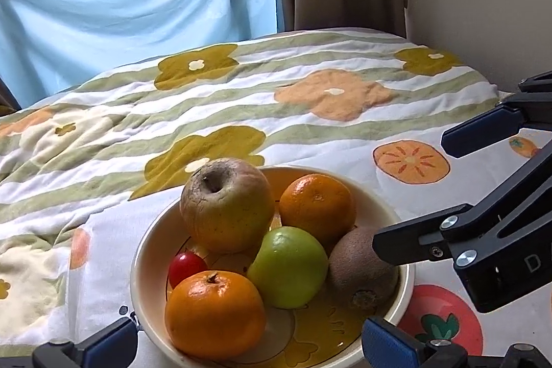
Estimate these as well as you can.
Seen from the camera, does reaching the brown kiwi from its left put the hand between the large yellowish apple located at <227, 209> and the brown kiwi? Yes
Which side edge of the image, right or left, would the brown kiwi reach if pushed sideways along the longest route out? Left
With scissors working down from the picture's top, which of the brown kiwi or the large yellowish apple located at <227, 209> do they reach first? The large yellowish apple
